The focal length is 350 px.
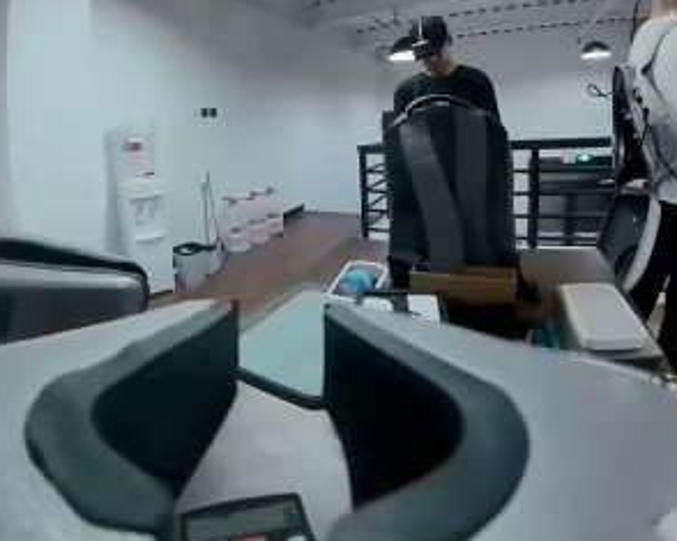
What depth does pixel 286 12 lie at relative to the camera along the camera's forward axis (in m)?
3.317

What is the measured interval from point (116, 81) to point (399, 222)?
234.7 cm

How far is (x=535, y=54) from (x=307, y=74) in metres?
3.575

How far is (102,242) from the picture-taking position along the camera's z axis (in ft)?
6.734

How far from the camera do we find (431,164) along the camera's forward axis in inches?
27.31

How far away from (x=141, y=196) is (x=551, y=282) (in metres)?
2.296

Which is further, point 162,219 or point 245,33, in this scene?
point 245,33

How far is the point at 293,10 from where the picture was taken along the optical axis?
3.420 meters

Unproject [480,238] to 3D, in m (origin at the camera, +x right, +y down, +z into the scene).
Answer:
(0.292, -0.054, 0.726)

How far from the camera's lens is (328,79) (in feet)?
14.549

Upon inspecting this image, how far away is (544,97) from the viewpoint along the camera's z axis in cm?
461.3

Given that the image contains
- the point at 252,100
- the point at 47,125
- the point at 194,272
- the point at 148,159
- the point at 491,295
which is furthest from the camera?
the point at 252,100

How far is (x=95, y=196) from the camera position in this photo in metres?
1.909

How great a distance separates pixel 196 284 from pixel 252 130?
68.11 inches

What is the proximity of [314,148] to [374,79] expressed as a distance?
183.6cm

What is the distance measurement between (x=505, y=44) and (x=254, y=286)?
5092 millimetres

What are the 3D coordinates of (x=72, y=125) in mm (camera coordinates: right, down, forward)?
(-1595, -757, 1583)

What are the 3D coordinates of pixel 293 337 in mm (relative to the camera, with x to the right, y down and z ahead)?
(-82, 128, 692)

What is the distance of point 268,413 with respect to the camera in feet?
1.720

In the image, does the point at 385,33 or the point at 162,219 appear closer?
the point at 162,219

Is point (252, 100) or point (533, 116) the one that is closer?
point (252, 100)

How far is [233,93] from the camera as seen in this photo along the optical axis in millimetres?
2965

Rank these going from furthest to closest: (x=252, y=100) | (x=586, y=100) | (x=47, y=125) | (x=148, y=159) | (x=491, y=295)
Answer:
(x=586, y=100) > (x=252, y=100) > (x=148, y=159) > (x=47, y=125) > (x=491, y=295)
